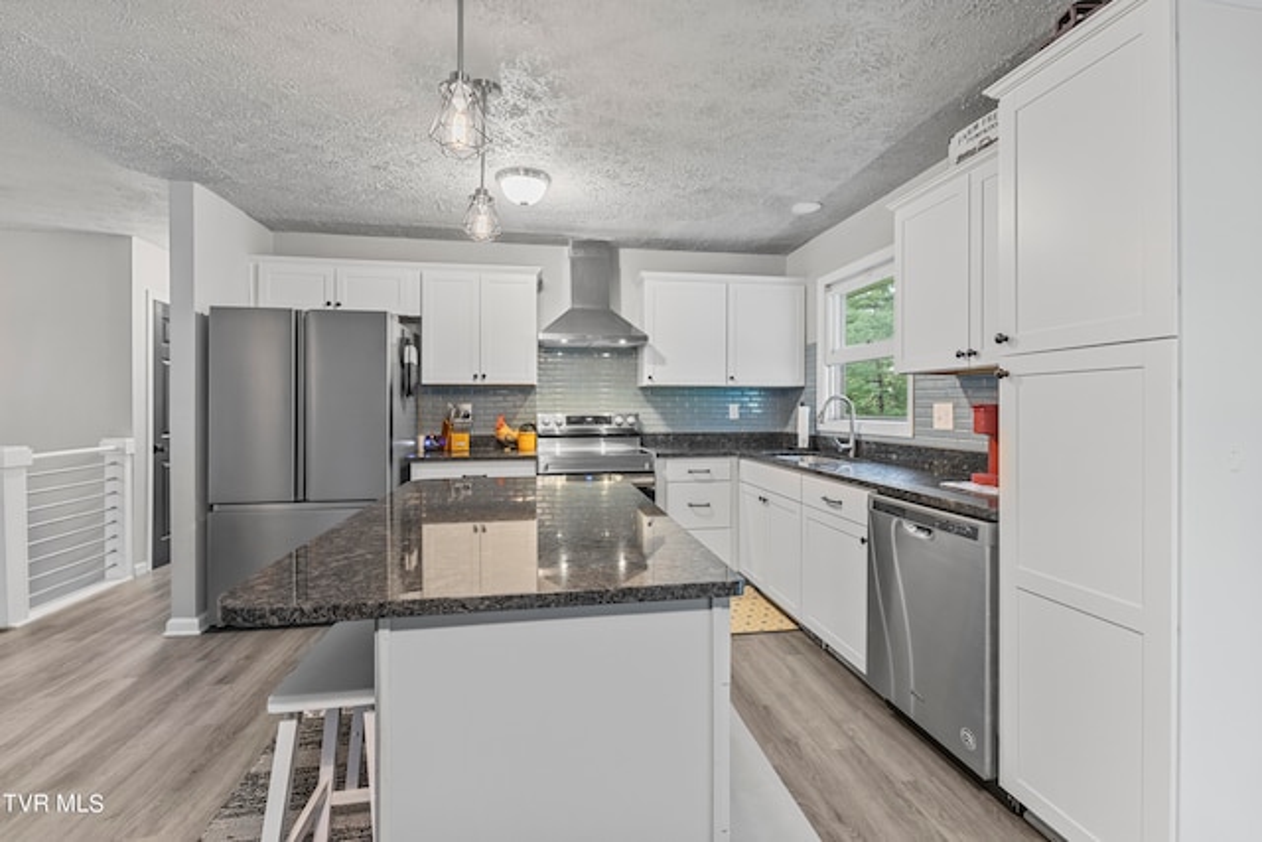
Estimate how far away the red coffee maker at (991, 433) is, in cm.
234.7
